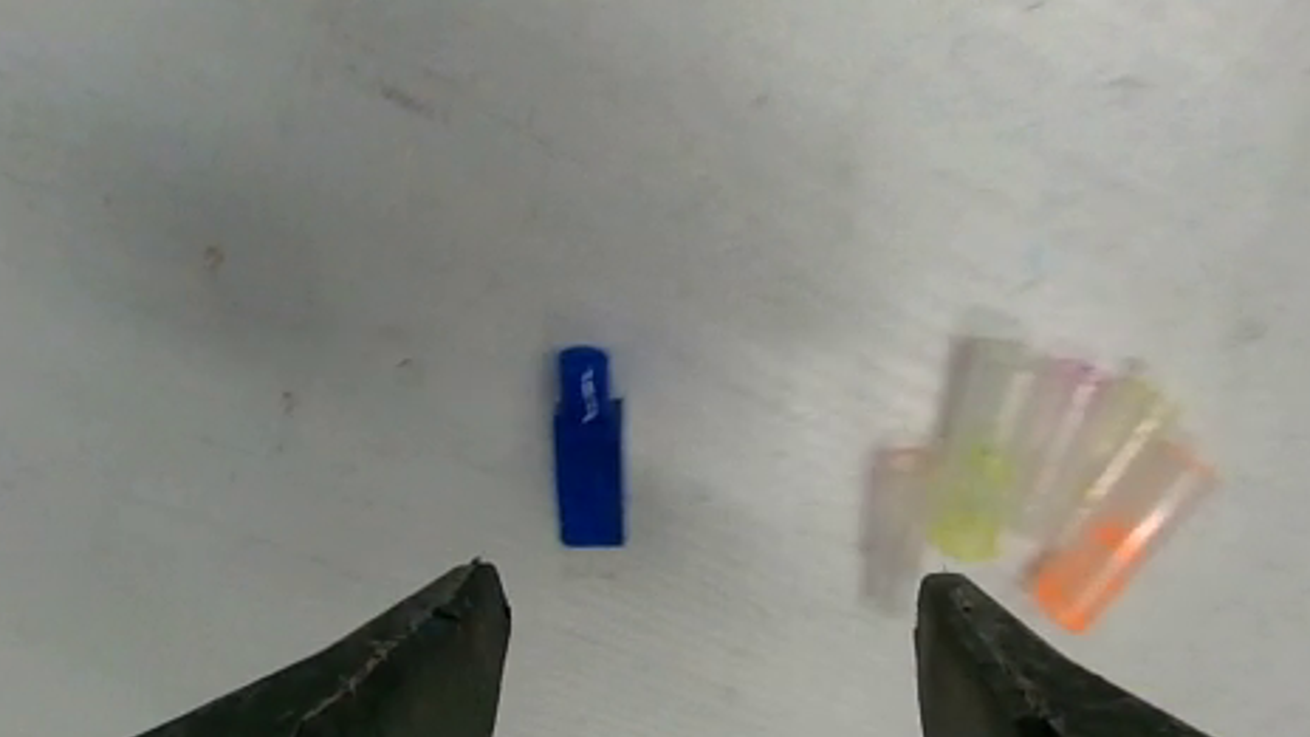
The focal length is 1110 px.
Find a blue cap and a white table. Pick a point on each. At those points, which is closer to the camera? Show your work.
Blue cap: at (591, 450), depth ≈ 19.2 cm
White table: at (1221, 38), depth ≈ 16.9 cm
Depths: 16.9 < 19.2
Closer: white table
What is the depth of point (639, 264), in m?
0.181
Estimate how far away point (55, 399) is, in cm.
18.7
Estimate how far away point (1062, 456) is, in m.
0.203
